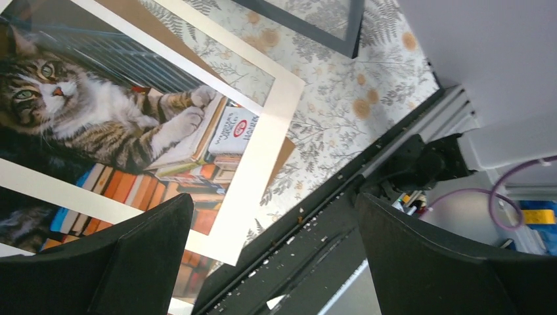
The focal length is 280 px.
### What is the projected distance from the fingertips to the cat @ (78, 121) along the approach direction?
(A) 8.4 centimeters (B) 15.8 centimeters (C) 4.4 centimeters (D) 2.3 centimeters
B

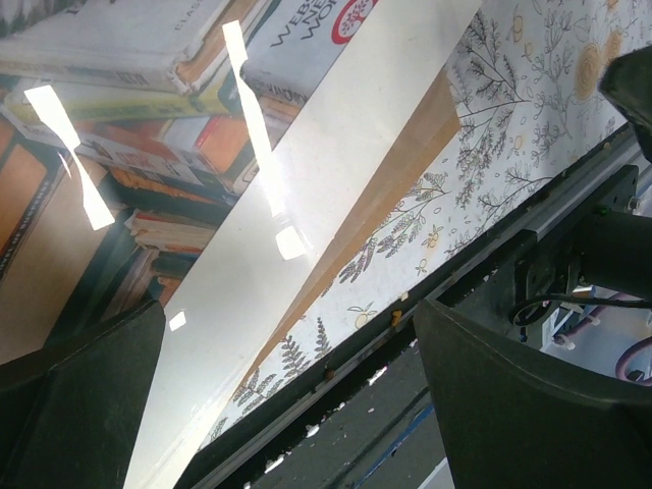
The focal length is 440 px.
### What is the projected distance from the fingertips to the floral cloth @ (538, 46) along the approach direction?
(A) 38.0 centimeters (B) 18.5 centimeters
B

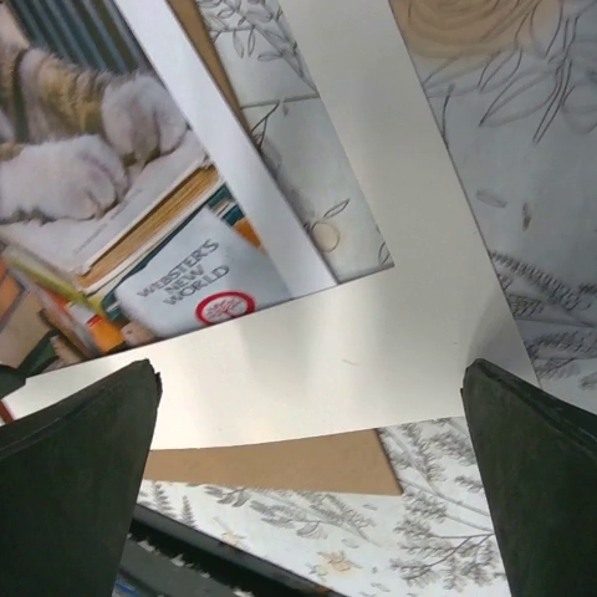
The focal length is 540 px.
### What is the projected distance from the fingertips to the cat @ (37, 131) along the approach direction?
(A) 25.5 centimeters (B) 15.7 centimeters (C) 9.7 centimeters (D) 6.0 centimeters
C

